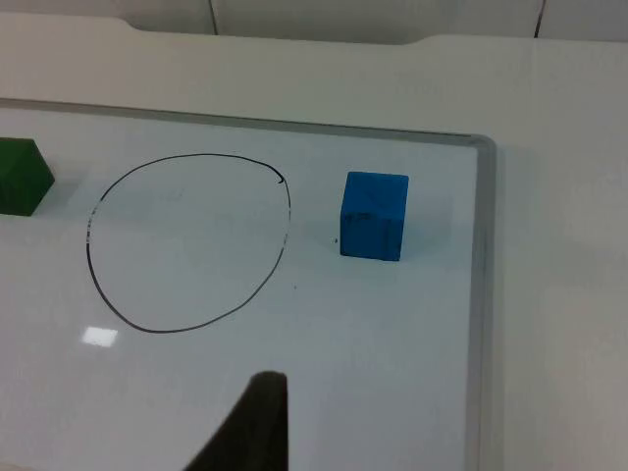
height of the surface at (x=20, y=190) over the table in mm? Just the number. 29
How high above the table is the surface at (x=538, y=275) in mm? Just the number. 0
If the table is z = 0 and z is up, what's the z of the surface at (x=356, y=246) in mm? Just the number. 18
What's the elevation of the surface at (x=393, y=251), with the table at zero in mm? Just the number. 17
